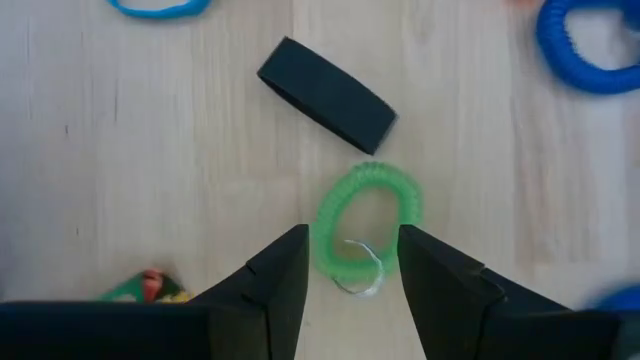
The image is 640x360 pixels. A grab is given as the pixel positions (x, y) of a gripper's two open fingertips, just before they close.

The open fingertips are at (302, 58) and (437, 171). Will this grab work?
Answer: No

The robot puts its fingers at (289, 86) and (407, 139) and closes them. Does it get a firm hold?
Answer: No

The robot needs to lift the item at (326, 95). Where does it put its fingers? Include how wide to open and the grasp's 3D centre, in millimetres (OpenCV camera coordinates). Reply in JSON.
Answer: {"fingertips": [[299, 141], [357, 57]], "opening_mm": 44, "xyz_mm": [3, -36, 139]}

